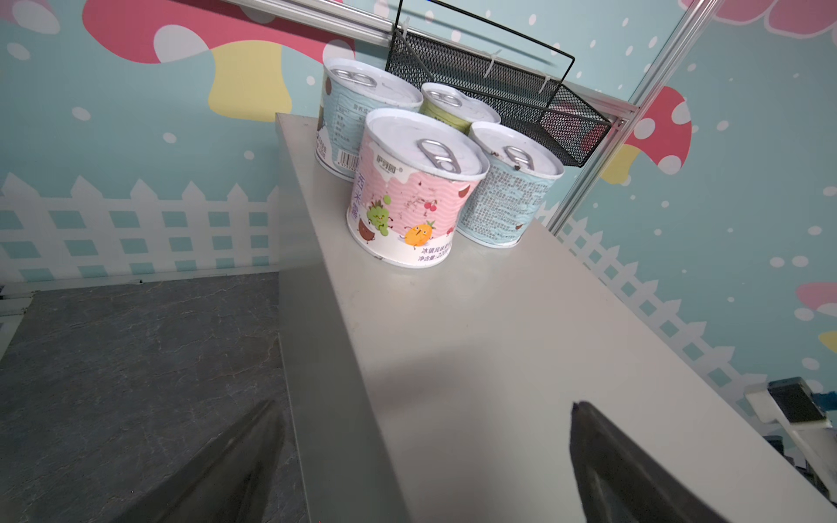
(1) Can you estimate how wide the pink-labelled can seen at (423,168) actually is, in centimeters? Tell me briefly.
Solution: The pink-labelled can seen at (423,168): about 6.1 cm.
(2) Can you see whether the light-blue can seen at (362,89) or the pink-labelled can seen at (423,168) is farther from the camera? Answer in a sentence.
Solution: The light-blue can, it's more distant.
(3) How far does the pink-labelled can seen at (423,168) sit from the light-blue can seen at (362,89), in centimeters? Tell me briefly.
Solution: 8.9 cm or so.
